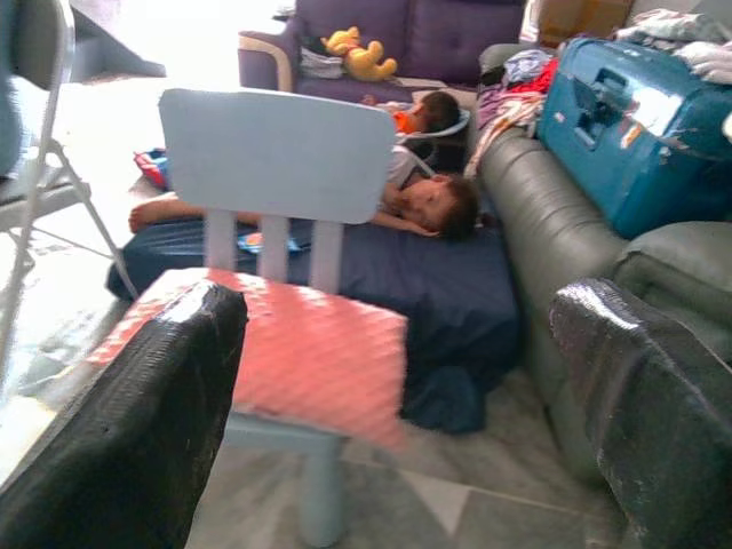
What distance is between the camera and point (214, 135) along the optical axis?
2.268ft

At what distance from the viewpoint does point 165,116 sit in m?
0.683

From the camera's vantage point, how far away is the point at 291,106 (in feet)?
2.220

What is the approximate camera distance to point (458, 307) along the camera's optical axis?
0.955 meters

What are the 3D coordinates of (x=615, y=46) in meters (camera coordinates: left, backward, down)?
(-0.522, -0.972, -0.470)

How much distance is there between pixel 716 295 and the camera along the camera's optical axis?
57.6 cm

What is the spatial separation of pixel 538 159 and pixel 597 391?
1.165 meters

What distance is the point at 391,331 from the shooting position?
728 mm

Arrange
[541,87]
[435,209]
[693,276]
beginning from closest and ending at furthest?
[693,276], [435,209], [541,87]

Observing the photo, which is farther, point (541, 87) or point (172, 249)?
point (541, 87)

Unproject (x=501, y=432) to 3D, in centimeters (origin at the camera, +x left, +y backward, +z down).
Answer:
(-28.5, -98.5, 34.7)

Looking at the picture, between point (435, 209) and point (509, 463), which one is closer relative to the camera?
point (509, 463)

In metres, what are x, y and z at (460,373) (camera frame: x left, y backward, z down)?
(-0.203, -1.014, 0.227)

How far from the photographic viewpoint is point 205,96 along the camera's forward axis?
67.2cm

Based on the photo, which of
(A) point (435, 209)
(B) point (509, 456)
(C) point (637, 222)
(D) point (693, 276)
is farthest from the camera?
(A) point (435, 209)

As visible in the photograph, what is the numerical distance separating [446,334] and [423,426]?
20.1 centimetres

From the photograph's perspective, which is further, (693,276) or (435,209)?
(435,209)

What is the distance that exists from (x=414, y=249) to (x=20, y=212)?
779mm

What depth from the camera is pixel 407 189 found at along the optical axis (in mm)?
1180

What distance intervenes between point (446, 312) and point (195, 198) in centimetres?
52.8

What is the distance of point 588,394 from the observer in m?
0.086

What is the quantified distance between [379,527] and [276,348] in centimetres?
42.8

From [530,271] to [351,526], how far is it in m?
0.603
